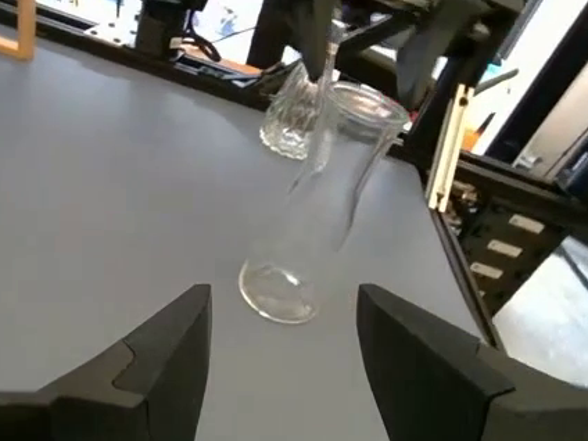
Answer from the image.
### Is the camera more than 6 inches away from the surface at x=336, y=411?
Yep.

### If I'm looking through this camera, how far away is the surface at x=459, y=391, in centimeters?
6.8 centimeters.

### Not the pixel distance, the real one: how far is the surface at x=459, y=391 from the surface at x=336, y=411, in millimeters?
200 millimeters.

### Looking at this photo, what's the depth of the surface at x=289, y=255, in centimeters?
27.7 centimeters.

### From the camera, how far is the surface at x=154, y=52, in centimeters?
53.9 centimeters.

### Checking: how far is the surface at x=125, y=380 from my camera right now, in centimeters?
5.9 centimeters.

